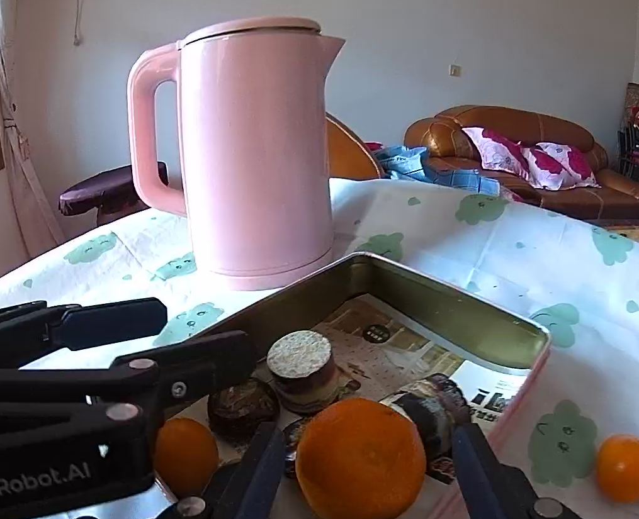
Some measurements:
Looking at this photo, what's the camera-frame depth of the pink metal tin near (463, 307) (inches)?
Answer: Roughly 9 inches.
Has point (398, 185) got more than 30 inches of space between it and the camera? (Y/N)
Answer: N.
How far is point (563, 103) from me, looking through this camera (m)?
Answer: Roughly 2.84 meters.
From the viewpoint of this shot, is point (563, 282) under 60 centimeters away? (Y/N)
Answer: Y.
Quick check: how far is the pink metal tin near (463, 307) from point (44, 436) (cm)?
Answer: Roughly 23 centimeters.
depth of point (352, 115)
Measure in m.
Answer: Roughly 2.47 meters.
